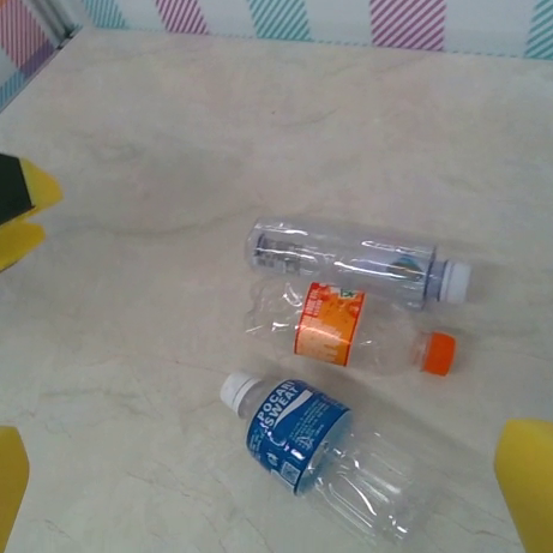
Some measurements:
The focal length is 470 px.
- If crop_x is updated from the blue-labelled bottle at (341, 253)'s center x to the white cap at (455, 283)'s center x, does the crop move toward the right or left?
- Right.
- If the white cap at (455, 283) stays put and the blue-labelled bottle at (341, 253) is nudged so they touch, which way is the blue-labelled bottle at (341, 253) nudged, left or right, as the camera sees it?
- Right.
